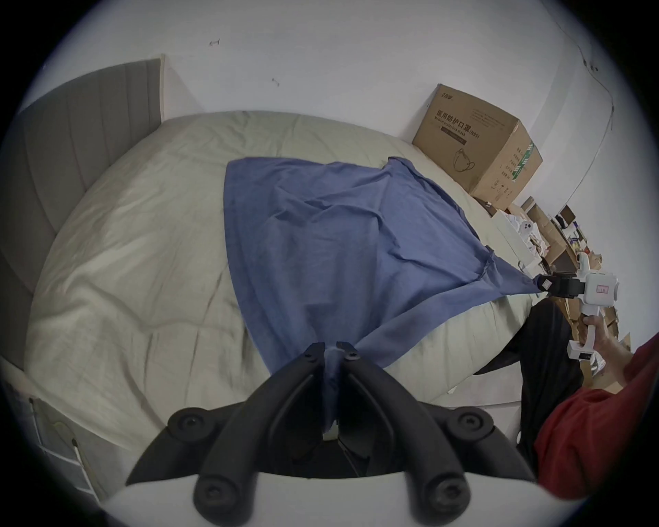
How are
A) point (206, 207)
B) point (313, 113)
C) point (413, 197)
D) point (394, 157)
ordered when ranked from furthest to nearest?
point (313, 113), point (394, 157), point (413, 197), point (206, 207)

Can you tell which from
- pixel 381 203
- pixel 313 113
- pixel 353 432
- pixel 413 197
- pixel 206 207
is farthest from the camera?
pixel 313 113

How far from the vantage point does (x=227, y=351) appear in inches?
6.41

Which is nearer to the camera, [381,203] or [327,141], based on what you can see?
[381,203]

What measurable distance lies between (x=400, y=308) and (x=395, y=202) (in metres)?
0.288

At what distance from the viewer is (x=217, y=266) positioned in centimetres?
21.7

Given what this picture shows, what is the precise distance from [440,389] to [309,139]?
0.719 meters

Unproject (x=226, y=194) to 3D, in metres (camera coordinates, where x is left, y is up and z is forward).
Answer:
(0.180, 0.122, 0.298)

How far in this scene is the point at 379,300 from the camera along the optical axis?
0.243 metres

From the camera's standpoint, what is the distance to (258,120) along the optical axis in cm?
61.9

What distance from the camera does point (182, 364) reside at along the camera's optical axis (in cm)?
13.9

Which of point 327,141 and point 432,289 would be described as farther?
point 327,141

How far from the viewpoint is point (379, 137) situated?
87.1cm

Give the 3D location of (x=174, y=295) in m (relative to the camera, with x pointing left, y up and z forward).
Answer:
(0.180, -0.037, 0.178)

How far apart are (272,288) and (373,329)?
125 mm

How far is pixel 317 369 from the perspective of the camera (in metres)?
0.083

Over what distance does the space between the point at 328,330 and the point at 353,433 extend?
13.0cm

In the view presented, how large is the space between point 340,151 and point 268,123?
331 millimetres

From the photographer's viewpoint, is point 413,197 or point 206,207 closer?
point 206,207

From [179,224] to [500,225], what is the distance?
107.6cm

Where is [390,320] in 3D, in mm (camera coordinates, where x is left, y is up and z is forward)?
(-72, -67, 218)

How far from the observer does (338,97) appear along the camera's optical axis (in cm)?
78.9

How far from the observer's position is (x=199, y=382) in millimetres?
135
